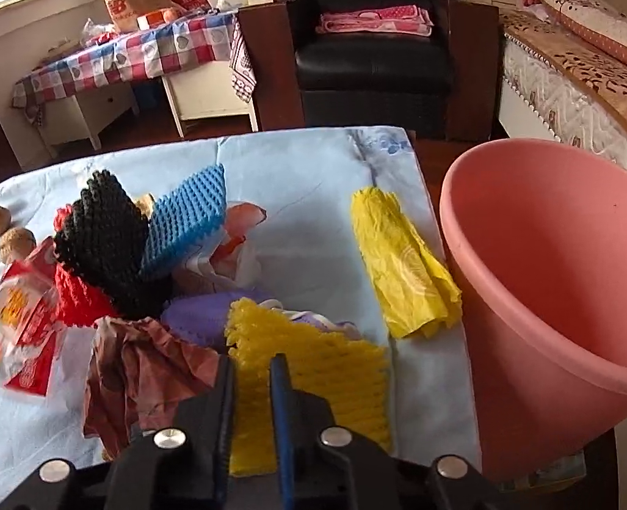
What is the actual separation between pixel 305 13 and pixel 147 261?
1.44m

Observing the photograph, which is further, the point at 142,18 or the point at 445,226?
the point at 142,18

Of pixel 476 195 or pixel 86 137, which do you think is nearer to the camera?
pixel 476 195

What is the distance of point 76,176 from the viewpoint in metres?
0.34

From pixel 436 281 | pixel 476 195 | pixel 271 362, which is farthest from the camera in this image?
pixel 476 195

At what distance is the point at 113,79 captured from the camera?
1.33 m

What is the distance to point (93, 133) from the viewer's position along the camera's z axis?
5.305 ft

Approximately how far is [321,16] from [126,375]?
5.348ft

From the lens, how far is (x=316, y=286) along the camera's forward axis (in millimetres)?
219

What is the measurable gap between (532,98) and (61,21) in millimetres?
2344

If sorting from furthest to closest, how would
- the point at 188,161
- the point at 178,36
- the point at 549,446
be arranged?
the point at 178,36 → the point at 188,161 → the point at 549,446

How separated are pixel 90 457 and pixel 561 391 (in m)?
0.24

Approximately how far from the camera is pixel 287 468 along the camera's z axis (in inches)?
2.77

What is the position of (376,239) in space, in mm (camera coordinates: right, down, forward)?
(33, -8, 196)

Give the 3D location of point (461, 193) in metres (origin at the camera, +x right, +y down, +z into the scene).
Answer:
(0.101, -0.041, 0.238)

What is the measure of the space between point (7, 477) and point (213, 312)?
0.16 metres

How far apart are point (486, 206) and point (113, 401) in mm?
283

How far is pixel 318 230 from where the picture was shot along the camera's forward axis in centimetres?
25.4

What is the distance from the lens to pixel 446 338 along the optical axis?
17.5cm

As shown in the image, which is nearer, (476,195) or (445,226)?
(445,226)

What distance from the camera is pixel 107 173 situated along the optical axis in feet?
0.65

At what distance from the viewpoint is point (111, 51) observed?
124.9 cm

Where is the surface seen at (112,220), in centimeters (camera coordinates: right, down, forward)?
(-10.3, -1.9, 17.4)
